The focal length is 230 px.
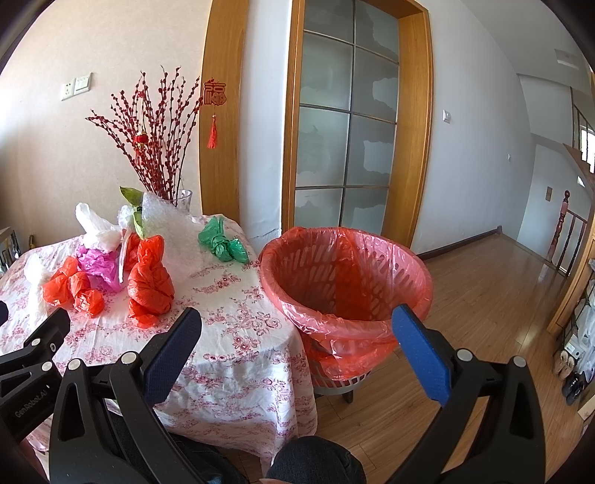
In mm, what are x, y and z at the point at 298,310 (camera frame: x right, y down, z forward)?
(1, 80, 260)

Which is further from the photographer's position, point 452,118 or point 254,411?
point 452,118

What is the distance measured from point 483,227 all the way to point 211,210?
3115mm

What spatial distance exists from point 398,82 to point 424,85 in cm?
25.7

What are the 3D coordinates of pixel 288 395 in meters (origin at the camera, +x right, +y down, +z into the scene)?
(-0.011, 0.200, 0.252)

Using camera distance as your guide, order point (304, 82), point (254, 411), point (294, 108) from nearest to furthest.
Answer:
1. point (254, 411)
2. point (294, 108)
3. point (304, 82)

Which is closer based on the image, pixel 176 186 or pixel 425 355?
pixel 425 355

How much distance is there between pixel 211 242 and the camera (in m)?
0.386

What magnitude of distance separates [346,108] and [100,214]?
1.484 metres

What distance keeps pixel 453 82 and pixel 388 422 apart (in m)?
2.216

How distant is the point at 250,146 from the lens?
2.921 ft

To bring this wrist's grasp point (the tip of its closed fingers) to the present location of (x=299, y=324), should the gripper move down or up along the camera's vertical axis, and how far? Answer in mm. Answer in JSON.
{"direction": "down", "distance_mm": 59}

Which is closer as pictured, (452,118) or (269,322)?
(269,322)

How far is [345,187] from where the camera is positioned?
1519 mm

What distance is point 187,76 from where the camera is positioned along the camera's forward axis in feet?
2.143

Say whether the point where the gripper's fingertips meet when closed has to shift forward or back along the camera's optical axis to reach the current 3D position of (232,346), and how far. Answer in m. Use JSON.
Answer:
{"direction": "forward", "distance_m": 0.090}

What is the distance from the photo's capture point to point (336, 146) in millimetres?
1363

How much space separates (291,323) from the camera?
0.859ft

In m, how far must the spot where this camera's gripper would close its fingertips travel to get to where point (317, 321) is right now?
0.129

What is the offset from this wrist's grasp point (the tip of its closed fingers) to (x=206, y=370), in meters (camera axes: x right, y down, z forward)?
(-0.096, 0.098, 0.071)

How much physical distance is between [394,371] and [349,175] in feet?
4.018

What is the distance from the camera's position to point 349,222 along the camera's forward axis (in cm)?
166.2

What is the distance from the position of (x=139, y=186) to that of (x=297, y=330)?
34.88 inches

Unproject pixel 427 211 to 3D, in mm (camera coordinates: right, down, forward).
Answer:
(1002, -233, 1556)

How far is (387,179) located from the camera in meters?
1.624

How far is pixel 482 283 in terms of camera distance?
152.3 centimetres

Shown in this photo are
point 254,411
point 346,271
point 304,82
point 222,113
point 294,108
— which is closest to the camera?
point 254,411
